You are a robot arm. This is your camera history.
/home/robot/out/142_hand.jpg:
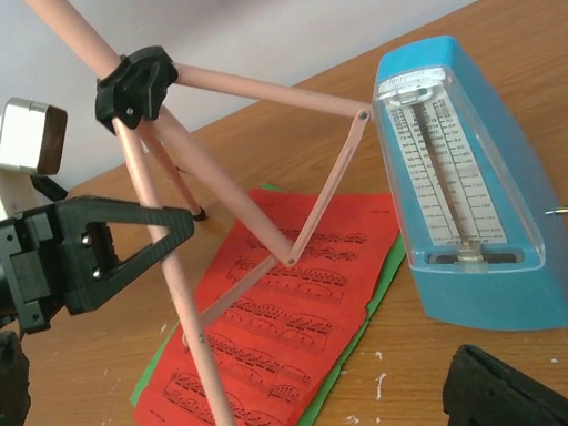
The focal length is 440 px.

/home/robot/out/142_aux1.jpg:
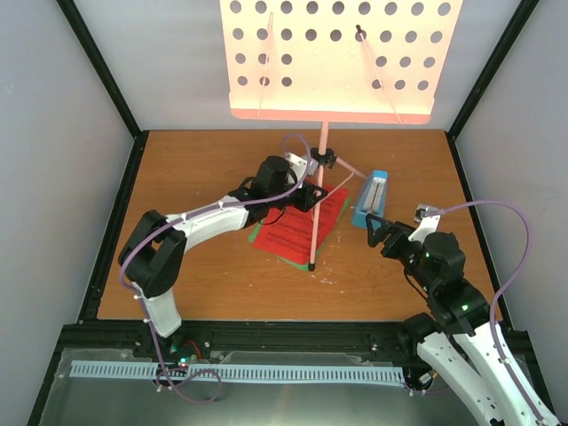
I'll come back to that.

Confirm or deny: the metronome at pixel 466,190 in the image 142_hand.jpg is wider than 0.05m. yes
